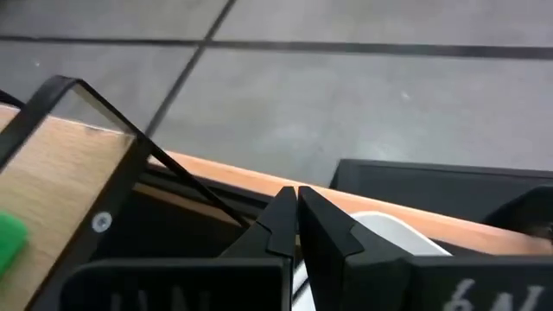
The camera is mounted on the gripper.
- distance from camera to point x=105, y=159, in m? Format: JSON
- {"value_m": 0.115}
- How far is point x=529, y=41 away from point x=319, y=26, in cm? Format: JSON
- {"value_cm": 85.3}
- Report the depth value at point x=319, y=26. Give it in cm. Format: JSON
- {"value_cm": 142.3}
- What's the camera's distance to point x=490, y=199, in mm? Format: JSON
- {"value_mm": 462}
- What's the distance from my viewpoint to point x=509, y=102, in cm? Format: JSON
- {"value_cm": 96.1}
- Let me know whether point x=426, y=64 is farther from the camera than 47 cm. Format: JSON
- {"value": true}
